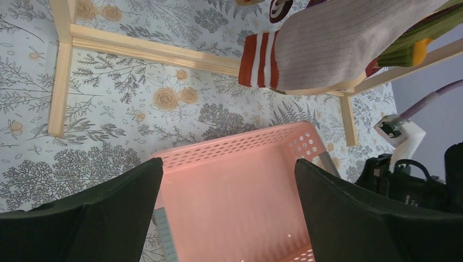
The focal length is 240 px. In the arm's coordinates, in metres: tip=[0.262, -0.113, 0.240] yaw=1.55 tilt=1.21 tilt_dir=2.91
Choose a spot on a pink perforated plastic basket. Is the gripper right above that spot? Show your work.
Pink perforated plastic basket: at (229, 202)
Going straight down, the gripper lands at: (156, 184)
Gap right in the picture ≈ 0.115 m
Gap up in the picture ≈ -0.025 m
Picture right, in the arm's axes = (cos(yaw), sin(yaw)) = (cos(1.55), sin(1.55)) = (0.021, 1.000)
Picture up, in the arm's axes = (-sin(yaw), cos(yaw)) = (-1.000, 0.021)
Move = gap right × picture right + gap up × picture up = 0.115 × (0.021, 1.000) + (-0.025) × (-1.000, 0.021) = (0.027, 0.114) m
Goal = tip + move = (0.262, -0.113) + (0.027, 0.114) = (0.289, 0.001) m
Length of the move = √(0.027² + 0.114²) = 0.117 m
Lined up (within 0.02 m)? 0.117 ≥ 0.02, so no
